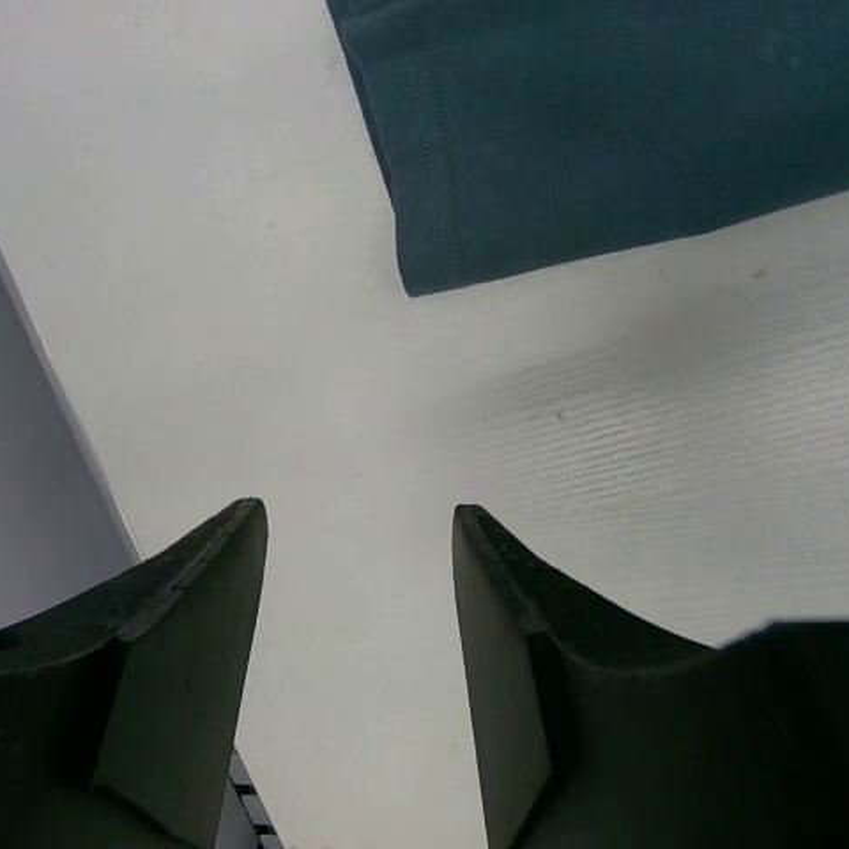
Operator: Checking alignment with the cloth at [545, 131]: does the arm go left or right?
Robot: It's right for the cloth at [545, 131].
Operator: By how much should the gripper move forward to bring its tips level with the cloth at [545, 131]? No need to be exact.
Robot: Still 0.12 m.
